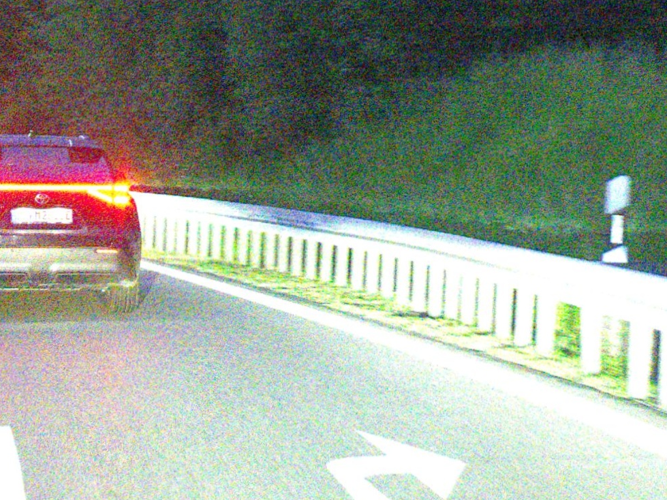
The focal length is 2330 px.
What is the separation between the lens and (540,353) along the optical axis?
17024 millimetres

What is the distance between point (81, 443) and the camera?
485 inches

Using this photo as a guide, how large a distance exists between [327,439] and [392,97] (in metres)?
22.7

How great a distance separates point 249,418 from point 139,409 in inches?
32.9

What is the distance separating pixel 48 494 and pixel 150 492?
45 cm

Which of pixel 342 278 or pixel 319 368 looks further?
pixel 342 278

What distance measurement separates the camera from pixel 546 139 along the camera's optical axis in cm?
2656

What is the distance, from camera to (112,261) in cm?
1948

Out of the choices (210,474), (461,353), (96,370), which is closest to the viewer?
(210,474)

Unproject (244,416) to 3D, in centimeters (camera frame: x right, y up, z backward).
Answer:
(-51, -95, -1346)

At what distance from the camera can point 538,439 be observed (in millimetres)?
12337

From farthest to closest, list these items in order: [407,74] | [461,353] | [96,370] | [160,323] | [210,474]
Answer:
[407,74] > [160,323] > [461,353] > [96,370] > [210,474]

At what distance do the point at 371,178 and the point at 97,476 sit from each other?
811 inches

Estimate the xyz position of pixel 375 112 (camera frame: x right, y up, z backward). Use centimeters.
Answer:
(62, 204, -3477)

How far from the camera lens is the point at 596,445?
12219mm

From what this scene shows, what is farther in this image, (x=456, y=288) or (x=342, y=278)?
(x=342, y=278)

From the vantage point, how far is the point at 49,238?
763 inches

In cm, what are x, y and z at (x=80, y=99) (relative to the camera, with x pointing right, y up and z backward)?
(-613, 364, -5685)

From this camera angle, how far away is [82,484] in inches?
425

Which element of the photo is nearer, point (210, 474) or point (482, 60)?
point (210, 474)

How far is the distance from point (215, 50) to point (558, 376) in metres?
26.0

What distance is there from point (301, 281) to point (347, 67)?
33.3 ft

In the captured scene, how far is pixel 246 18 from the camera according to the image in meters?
39.6
